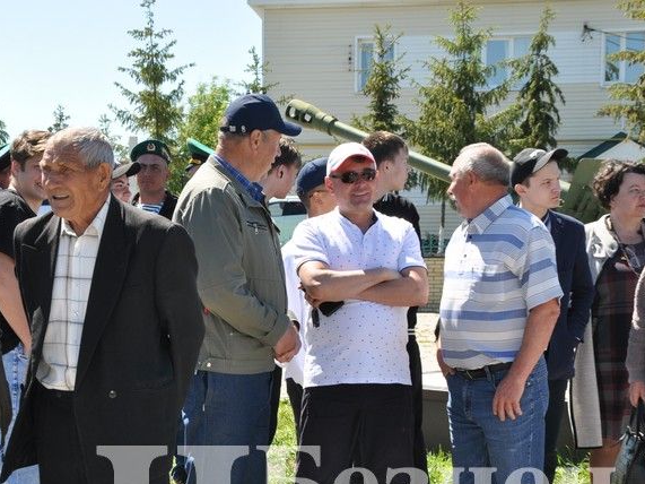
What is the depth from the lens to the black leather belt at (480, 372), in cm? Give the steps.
Opposite edges: (454, 374), (511, 366)
Real span parallel to the image plane ≈ 26.6 cm
Span in pixels = √((511 - 454)² + (374 - 366)²) = 58 px
Focal length ≈ 970 px
Distance = focal length · real span / span in pixels = 970 · 26.6 / 58 = 444.9 cm
